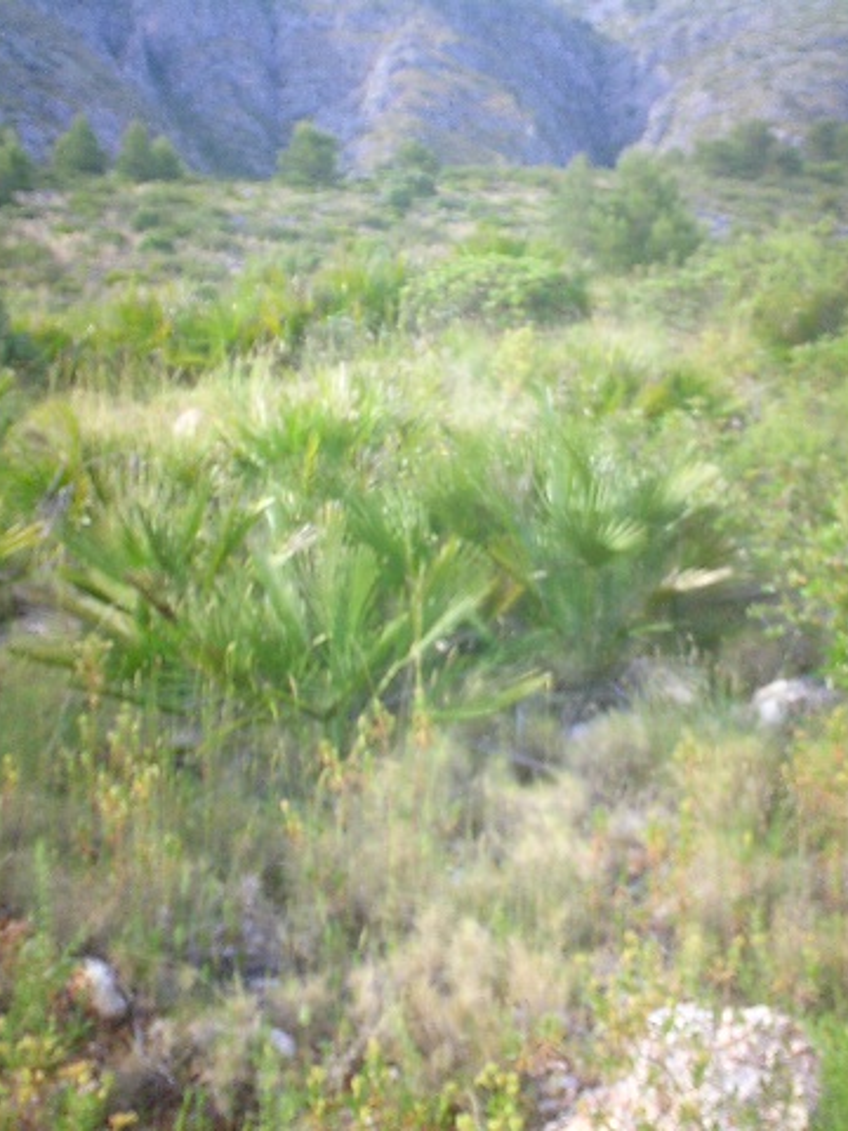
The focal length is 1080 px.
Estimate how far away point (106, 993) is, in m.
2.429
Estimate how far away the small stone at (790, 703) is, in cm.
376.2
